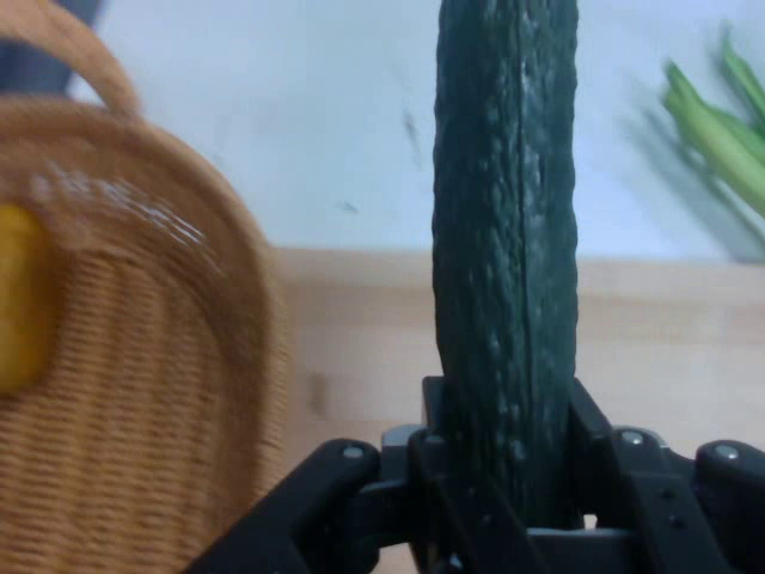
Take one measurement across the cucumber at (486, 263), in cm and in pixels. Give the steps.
Actual span ≈ 2.9 cm
Edges: (433, 263), (574, 263)
Span in the image = 574 - 433 = 141 px
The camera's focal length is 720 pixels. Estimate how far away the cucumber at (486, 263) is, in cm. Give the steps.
Depth = focal length × actual span / span in the image = 720 × 2.9 / 141 = 14.8 cm
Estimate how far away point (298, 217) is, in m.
0.402
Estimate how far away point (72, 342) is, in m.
0.360
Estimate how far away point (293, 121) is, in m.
0.426
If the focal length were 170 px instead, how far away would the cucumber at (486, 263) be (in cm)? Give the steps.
Depth = focal length × actual span / span in the image = 170 × 2.9 / 141 = 3.5 cm
